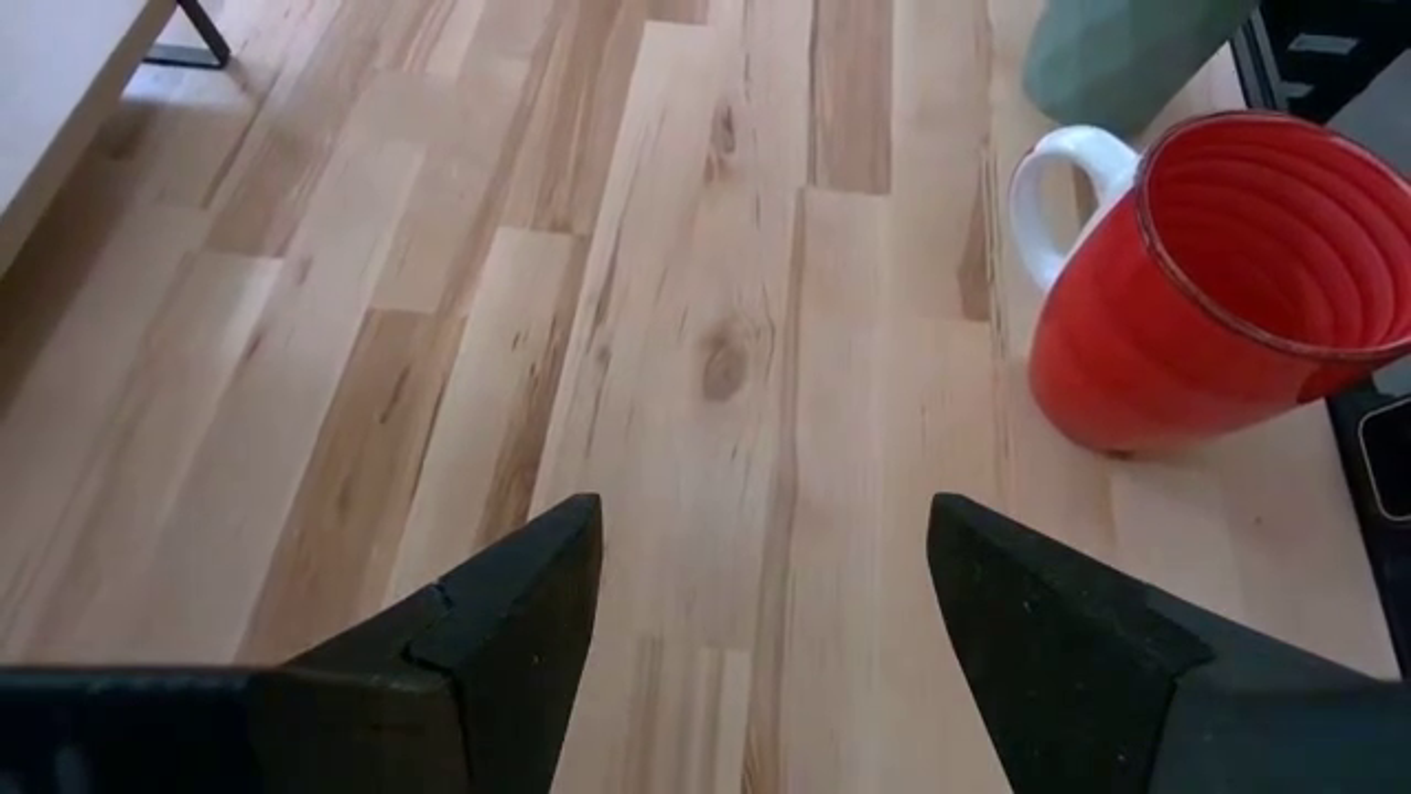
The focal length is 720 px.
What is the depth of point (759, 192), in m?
0.335
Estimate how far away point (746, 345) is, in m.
0.300
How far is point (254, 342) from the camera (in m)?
0.293
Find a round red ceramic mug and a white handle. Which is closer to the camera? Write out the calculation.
Round red ceramic mug: at (1169, 272), depth ≈ 19.3 cm
White handle: at (1085, 146), depth ≈ 23.3 cm
Comparison: 19.3 < 23.3
Answer: round red ceramic mug
